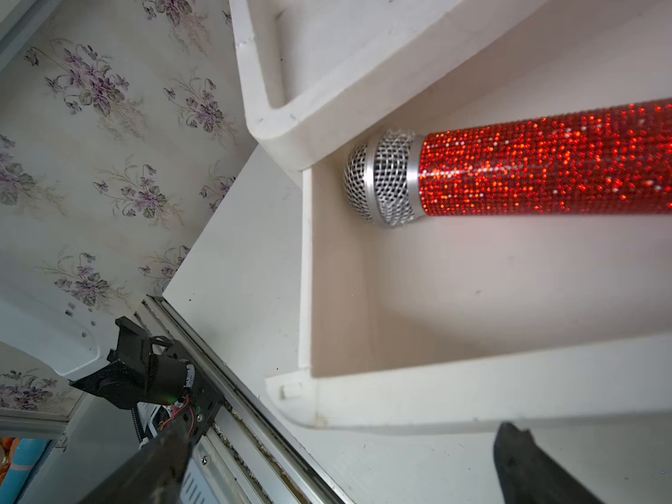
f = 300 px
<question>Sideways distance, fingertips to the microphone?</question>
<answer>right by 110 millimeters</answer>
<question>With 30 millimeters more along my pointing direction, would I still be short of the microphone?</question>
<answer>yes</answer>
